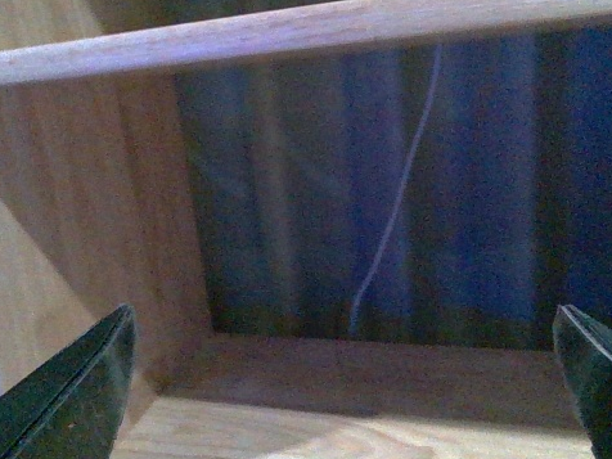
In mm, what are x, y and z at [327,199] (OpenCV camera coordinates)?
(25, -35, 600)

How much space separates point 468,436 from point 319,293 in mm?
254

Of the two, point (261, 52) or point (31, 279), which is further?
point (31, 279)

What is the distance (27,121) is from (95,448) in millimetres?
350

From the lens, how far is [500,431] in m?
0.452

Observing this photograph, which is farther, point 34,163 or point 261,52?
point 34,163

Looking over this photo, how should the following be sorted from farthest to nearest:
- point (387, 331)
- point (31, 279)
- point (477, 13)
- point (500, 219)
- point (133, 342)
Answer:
point (387, 331)
point (500, 219)
point (31, 279)
point (477, 13)
point (133, 342)

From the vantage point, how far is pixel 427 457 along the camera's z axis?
0.431 metres

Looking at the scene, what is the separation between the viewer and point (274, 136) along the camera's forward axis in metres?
0.582

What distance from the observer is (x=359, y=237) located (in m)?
0.610

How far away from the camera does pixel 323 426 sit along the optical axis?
0.480 metres

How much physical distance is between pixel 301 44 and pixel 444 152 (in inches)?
14.67

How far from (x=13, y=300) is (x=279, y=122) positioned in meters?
0.327

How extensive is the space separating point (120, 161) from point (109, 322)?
419 mm

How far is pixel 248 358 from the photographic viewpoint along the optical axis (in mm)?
617

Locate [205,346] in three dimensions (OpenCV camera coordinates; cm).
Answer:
(-12.7, 14.7, 65.0)

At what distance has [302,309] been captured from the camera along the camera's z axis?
2.169ft

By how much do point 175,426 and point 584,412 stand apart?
46.8cm

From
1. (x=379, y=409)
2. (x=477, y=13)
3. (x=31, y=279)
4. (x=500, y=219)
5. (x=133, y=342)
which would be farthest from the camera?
(x=500, y=219)

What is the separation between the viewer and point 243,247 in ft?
2.109

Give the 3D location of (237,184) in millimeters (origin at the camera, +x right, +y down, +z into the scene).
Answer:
(-82, -54, 611)

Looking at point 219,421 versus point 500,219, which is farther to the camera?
point 500,219

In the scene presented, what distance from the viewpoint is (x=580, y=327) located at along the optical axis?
9.3 cm
